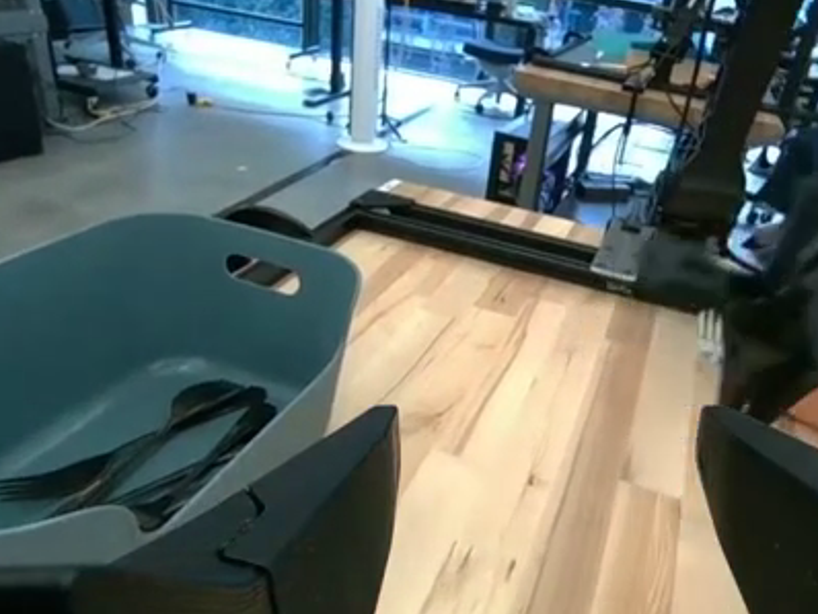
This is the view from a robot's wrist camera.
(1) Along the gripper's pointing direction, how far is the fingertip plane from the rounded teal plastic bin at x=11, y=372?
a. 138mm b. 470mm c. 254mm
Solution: c
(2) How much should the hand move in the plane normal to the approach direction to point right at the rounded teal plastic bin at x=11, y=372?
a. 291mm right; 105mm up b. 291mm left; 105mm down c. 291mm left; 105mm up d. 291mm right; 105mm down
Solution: b
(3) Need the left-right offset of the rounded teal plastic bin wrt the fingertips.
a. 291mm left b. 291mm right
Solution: a
